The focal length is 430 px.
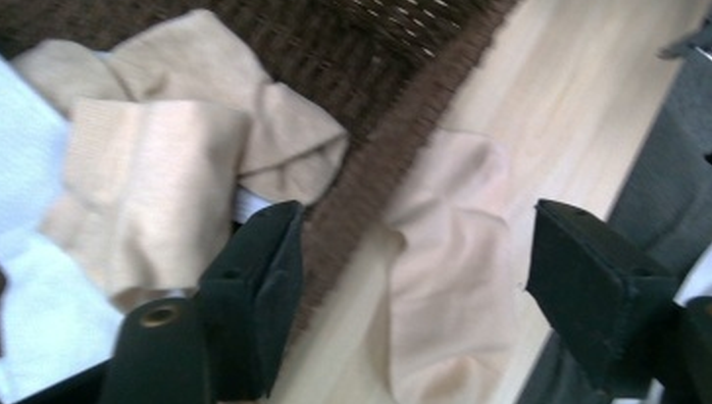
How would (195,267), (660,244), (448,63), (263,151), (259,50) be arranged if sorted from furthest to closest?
(660,244)
(259,50)
(263,151)
(195,267)
(448,63)

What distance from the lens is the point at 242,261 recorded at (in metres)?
0.075

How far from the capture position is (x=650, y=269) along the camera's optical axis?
0.068 meters

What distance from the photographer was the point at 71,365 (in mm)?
200

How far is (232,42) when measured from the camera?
8.49 inches

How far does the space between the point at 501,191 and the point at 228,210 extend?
170mm

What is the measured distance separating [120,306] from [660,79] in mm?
371

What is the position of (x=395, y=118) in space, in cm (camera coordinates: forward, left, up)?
(19.8, -1.8, 3.9)

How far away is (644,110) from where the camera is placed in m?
0.299

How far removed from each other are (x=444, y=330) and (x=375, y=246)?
0.067m

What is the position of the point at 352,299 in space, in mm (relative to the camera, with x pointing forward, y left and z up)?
(250, 2, -57)

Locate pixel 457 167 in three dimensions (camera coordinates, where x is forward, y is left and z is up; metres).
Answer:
(0.269, -0.065, 0.022)

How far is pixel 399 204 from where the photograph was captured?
0.852 ft

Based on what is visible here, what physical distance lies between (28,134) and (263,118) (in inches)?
3.99

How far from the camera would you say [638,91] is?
29.9cm

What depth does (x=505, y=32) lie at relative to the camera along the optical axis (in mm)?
284

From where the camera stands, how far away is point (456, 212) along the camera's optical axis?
266 millimetres

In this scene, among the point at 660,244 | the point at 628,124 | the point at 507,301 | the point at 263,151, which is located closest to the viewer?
the point at 263,151

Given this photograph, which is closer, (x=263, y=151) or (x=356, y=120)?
(x=263, y=151)

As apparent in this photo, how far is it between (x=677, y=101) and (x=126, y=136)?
136.0 centimetres

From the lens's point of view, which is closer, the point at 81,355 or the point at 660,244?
the point at 81,355

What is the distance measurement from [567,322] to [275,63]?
0.213 metres

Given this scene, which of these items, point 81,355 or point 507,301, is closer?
point 81,355
